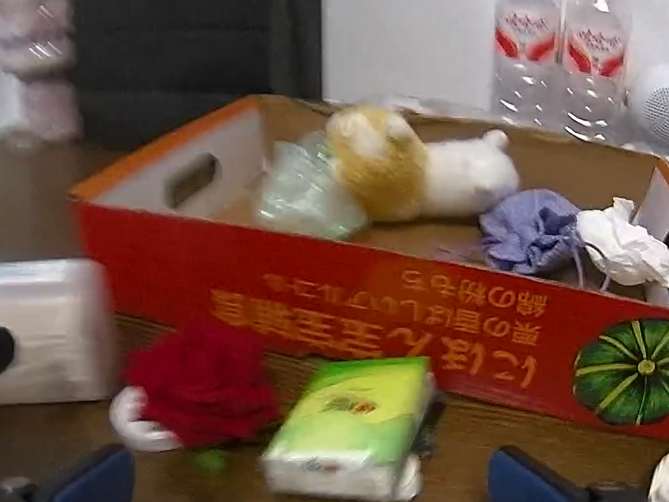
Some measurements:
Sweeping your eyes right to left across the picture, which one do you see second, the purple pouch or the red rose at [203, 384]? The red rose.
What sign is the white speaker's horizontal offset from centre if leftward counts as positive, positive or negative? Negative.
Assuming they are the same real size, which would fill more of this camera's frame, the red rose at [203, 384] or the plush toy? The red rose.
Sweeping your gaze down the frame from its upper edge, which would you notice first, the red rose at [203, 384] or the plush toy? The plush toy.
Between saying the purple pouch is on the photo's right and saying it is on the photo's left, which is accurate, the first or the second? The first.
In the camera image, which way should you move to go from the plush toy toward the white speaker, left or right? Right.
